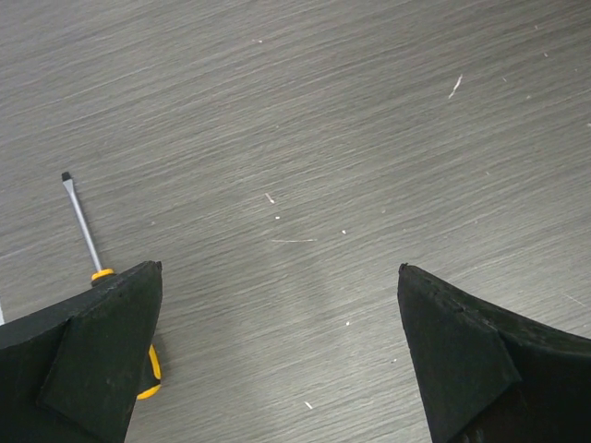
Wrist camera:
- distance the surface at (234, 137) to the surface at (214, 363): 18.8 cm
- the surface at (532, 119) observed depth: 33.9 cm
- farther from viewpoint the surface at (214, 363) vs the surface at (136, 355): the surface at (214, 363)
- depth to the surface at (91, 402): 9.5 cm
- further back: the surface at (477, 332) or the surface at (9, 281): the surface at (9, 281)
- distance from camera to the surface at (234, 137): 34.3 cm
